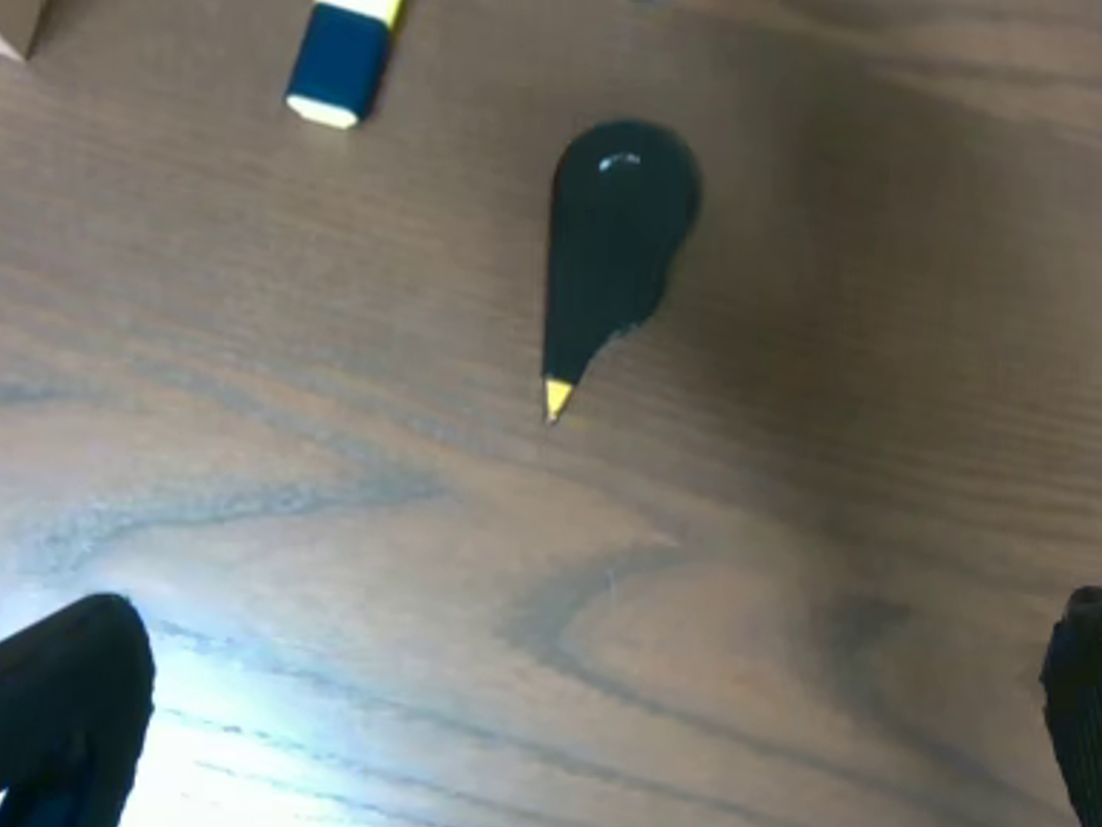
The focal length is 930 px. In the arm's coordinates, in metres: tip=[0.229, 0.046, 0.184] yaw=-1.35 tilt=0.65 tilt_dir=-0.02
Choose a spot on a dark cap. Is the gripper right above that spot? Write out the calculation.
Dark cap: at (342, 58)
Going straight down, the gripper lands at: (471, 566)
Error right in the image ≈ -0.047 m
Error up in the image ≈ 0.153 m
Image right, in the arm's axes = (cos(yaw), sin(yaw)) = (cos(-1.35), sin(-1.35)) = (0.219, -0.976)
Image up, in the arm's axes = (-sin(yaw), cos(yaw)) = (0.976, 0.219)
Move = error right × image right + error up × image up = -0.047 × (0.219, -0.976) + 0.153 × (0.976, 0.219) = (0.139, 0.079) m
Target = tip + move = (0.229, 0.046) + (0.139, 0.079) = (0.368, 0.125) m
Distance to move = √(0.139² + 0.079²) = 0.160 m
Lined up (within 0.02 m)? 0.160 ≥ 0.02, so no
